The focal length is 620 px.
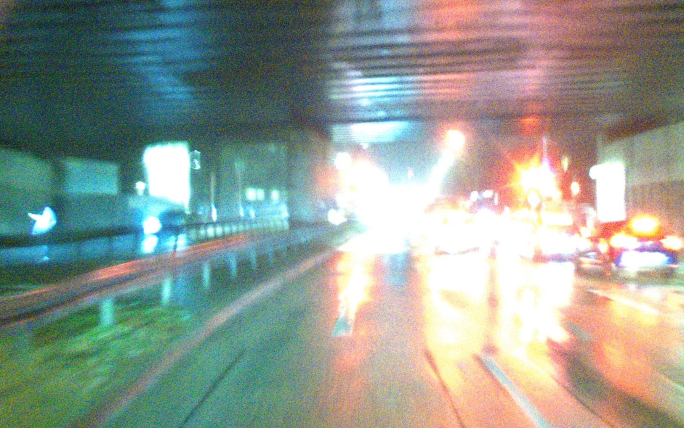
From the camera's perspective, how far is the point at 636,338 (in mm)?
7881

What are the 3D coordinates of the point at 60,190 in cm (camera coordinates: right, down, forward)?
(-2025, -165, 4480)

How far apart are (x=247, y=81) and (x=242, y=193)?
5610cm

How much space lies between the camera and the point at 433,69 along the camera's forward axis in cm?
1617

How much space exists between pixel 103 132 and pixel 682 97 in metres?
25.7

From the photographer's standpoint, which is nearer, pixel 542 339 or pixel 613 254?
pixel 542 339

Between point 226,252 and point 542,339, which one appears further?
point 226,252

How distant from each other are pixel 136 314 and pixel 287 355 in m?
2.61

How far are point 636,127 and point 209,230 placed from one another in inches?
822

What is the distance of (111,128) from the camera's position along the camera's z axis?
31067 mm

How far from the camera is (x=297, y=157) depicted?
27.8m

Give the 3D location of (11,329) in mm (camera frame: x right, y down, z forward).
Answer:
(-2312, 771, 4371)

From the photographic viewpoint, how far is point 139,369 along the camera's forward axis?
5526 mm

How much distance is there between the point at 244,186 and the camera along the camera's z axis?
7294 cm

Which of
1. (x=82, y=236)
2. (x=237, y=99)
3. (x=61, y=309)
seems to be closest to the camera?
(x=61, y=309)

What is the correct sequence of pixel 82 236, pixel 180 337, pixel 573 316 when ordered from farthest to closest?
pixel 82 236 > pixel 573 316 > pixel 180 337

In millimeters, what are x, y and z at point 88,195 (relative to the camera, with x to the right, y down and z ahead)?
(-19419, -1351, 47703)

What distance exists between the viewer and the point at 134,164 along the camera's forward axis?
79.6 m

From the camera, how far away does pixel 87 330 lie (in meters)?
7.23

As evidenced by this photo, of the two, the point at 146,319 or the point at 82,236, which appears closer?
the point at 146,319

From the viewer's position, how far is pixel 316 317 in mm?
9041

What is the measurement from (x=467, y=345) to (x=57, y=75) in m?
14.0

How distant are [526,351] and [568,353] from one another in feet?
1.67
